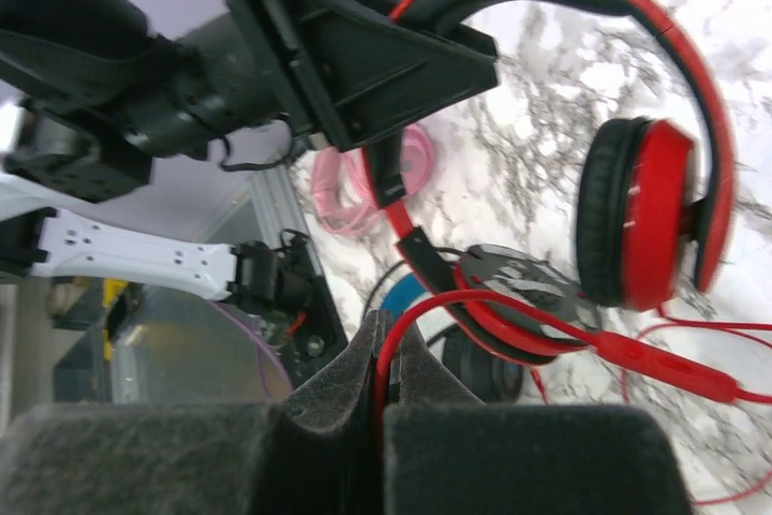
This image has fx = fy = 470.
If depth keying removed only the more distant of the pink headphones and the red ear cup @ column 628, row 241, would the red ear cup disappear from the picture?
No
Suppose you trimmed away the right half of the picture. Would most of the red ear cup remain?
No
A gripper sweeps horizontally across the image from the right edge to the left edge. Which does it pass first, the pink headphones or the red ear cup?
The red ear cup
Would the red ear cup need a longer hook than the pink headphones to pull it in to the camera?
No
